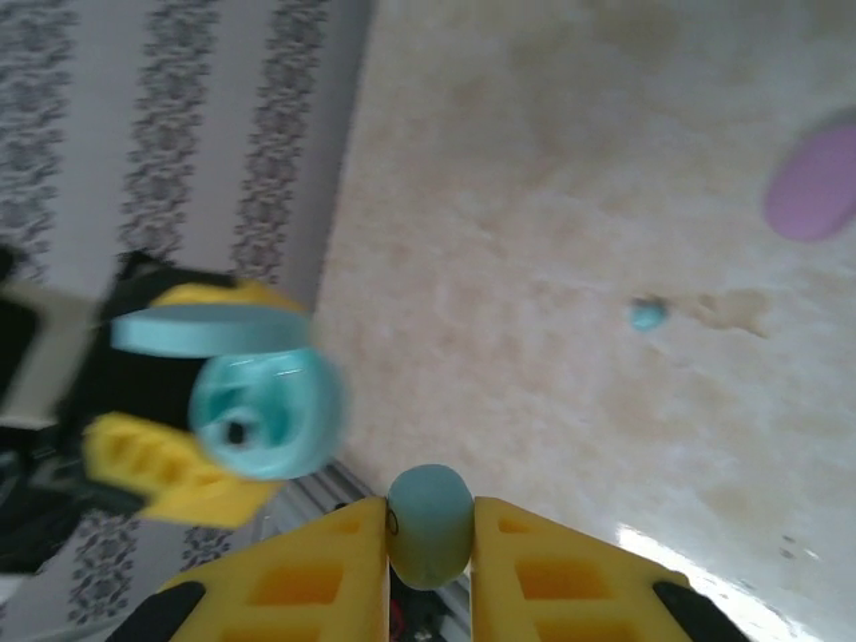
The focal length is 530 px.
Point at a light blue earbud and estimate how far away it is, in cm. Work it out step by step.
Position in the image: (428, 526)
Edge pixels: (430, 464), (430, 589)
Size in the image = 589 - 464 = 125 px
True size ≈ 2.0 cm
Distance from the camera = focal length * true size / size in the image = 530 * 2.0 / 125 = 8.5 cm
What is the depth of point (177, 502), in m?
0.157
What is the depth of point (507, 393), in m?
0.448
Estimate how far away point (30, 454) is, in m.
0.229
